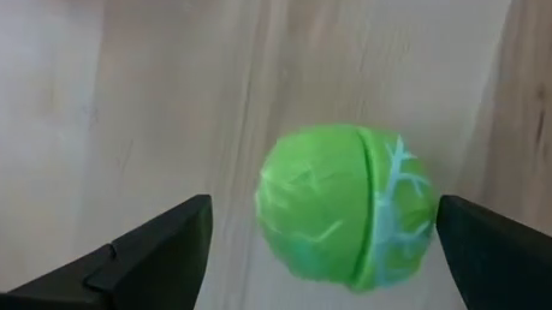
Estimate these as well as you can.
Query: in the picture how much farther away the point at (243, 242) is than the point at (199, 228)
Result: About 52 millimeters further away.
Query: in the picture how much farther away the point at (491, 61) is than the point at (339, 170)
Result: About 22 millimeters further away.
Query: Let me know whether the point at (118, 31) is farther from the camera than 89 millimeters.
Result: Yes
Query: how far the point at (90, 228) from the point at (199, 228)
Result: That's roughly 80 millimeters.
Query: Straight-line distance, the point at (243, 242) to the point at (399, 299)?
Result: 62 millimeters
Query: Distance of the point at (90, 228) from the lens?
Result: Approximately 154 millimeters.
